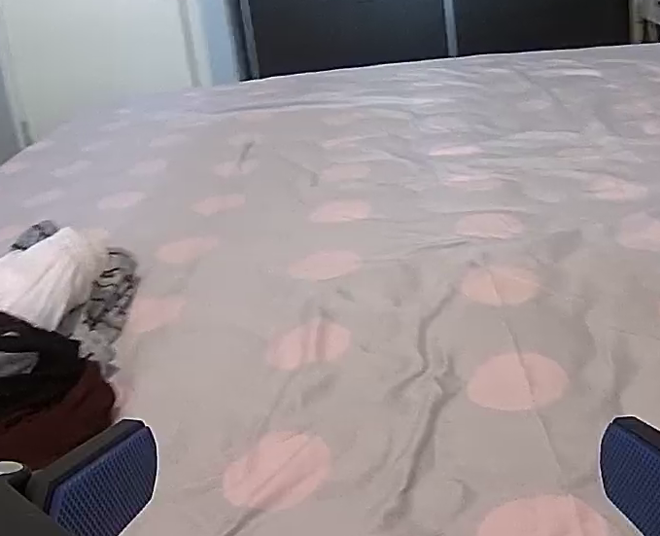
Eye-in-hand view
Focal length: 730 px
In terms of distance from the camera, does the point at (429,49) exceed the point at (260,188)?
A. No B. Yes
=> B. Yes
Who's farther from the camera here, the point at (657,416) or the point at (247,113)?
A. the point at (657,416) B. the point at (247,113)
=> B. the point at (247,113)
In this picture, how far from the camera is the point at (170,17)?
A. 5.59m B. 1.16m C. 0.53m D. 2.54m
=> D. 2.54m
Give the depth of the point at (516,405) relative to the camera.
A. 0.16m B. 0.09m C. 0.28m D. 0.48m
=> D. 0.48m
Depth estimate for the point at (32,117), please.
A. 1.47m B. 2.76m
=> B. 2.76m
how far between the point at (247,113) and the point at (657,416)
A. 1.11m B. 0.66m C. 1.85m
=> A. 1.11m
